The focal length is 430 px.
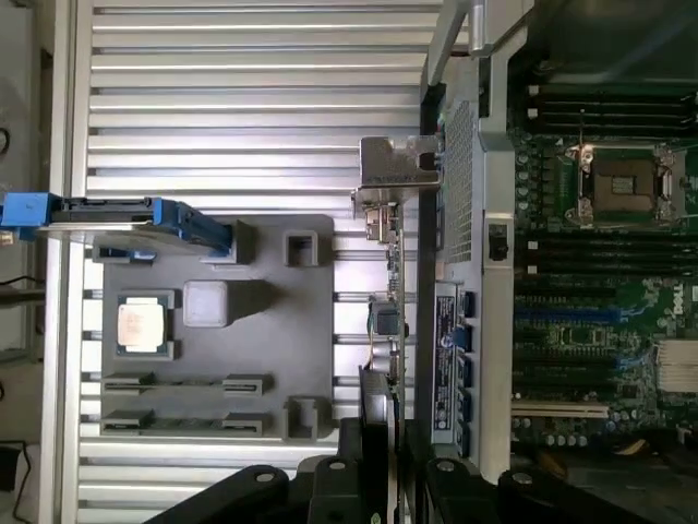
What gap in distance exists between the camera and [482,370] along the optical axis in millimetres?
231

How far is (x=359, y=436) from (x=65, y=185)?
436 millimetres

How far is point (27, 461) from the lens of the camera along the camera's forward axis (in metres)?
1.238

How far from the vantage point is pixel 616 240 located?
1.245 feet

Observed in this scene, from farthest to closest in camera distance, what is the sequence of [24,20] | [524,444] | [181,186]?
[24,20], [181,186], [524,444]

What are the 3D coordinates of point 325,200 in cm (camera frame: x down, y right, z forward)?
(-6.4, -2.1, 41.1)

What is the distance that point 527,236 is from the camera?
1.251 feet

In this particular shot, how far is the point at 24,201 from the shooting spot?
9.90 inches

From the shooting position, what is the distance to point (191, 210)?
0.288 meters

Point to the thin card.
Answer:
(392, 306)

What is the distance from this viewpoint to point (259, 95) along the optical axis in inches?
16.36

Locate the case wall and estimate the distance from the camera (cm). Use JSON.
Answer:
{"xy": [458, 329], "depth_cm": 27.2}

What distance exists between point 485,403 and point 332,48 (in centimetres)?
35.1

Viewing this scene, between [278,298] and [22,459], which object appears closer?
[278,298]

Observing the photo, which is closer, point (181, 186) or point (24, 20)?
point (181, 186)

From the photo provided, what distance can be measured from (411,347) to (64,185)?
37.5cm

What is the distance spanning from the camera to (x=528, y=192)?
381 mm

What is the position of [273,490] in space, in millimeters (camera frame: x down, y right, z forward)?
(45, -15, 86)
